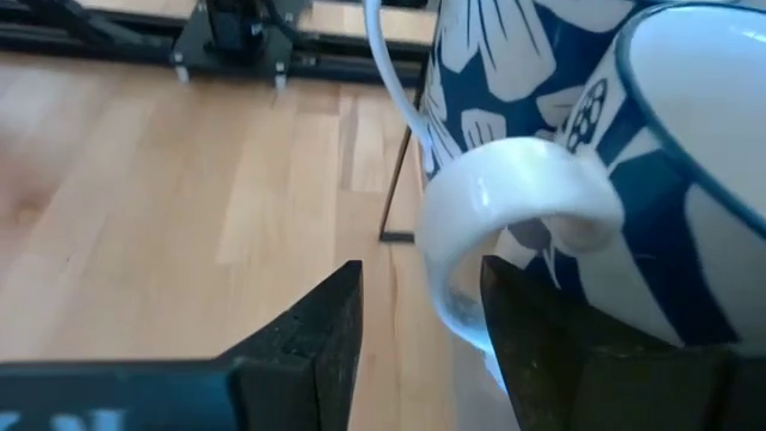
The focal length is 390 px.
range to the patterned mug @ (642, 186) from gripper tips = 61 millimeters.
